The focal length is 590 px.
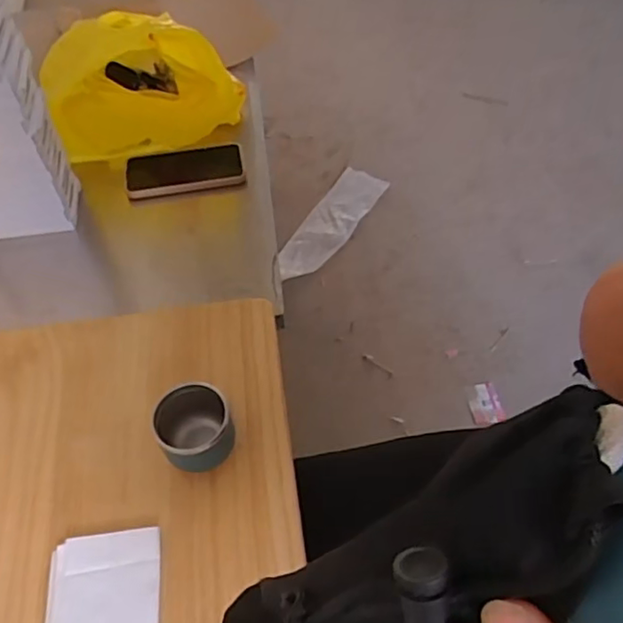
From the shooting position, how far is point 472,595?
0.126m

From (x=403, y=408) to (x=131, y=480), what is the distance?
72.1 centimetres

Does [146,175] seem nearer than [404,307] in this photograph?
Yes

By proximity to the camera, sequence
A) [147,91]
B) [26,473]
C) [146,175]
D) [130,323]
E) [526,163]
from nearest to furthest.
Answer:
[26,473] < [130,323] < [146,175] < [147,91] < [526,163]

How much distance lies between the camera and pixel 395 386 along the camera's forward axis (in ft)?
3.884

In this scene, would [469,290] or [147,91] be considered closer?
[147,91]

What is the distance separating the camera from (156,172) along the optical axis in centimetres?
84.7

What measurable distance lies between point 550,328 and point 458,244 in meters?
0.310

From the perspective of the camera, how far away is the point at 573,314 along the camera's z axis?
1266mm

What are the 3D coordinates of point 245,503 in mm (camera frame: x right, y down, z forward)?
(-56, 165, 507)

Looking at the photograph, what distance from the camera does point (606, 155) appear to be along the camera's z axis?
4.849 ft

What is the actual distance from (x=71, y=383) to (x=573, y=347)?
982 millimetres

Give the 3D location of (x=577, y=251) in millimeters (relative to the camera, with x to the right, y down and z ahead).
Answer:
(628, -140, 1410)

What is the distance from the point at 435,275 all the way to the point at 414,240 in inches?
4.61

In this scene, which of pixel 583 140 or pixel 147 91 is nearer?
pixel 147 91

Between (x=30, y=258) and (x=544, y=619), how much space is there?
82.4 cm

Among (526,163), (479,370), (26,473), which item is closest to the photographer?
(26,473)

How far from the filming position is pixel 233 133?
0.895 metres

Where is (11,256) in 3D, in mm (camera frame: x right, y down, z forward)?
(-405, -74, 796)

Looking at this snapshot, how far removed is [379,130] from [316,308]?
0.689 metres

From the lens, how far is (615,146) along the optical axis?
149.4 cm

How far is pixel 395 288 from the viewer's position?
1.353 metres

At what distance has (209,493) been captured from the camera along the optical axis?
1.670 feet
